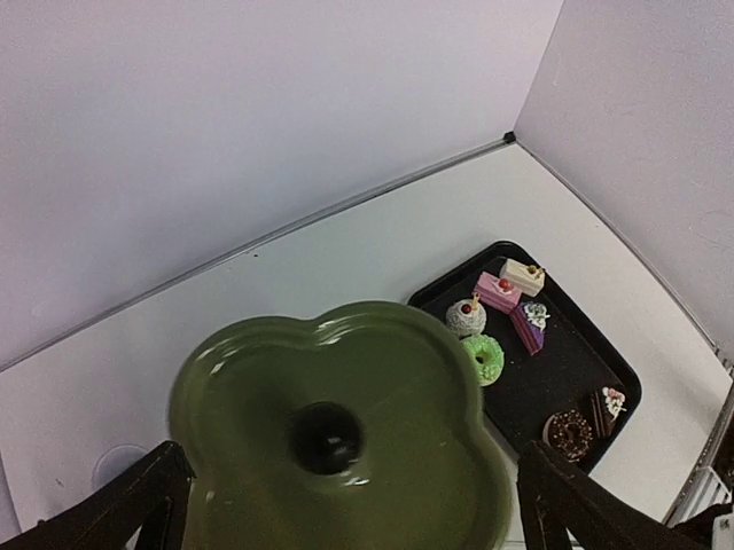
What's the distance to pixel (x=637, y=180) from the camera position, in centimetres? 62.3 centimetres.
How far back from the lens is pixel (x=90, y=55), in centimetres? 25.9 centimetres.
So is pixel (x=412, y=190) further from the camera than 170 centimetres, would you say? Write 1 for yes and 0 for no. 0
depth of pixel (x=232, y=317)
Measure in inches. 19.8 inches.
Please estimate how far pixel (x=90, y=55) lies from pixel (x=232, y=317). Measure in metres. 0.364 metres.
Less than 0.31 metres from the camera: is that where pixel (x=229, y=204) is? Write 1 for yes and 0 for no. 0
